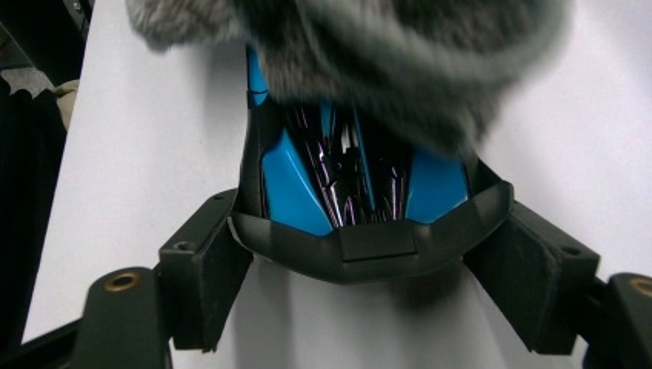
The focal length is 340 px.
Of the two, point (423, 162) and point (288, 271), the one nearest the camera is point (423, 162).
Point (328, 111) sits 8.7 cm from the camera.
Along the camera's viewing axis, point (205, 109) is 13.3 cm out.
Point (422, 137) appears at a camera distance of 8.0 cm.
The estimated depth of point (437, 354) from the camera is 9.4 cm.
